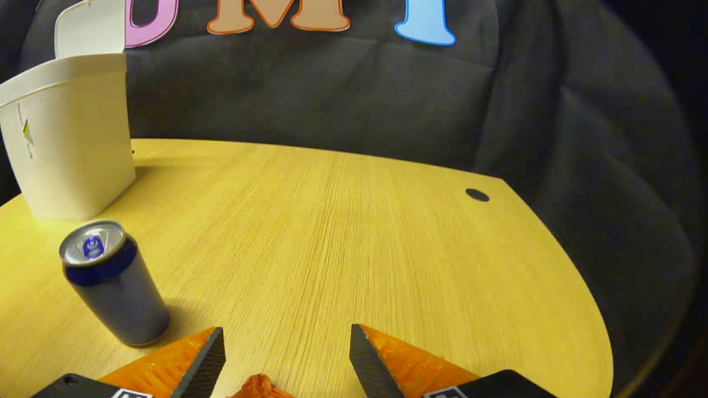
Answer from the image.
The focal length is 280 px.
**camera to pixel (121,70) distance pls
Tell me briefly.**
Depth: 283 mm.

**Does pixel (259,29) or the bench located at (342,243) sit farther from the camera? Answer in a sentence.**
Pixel (259,29) lies farther out.

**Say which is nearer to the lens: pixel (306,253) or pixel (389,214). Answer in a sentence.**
Pixel (306,253) is nearer the lens.

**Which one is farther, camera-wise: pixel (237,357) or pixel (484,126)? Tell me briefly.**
Pixel (484,126), I'd say.

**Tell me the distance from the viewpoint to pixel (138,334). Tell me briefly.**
Somewhere near 132 mm.

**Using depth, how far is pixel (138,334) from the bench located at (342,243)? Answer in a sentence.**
That's roughly 232 mm.

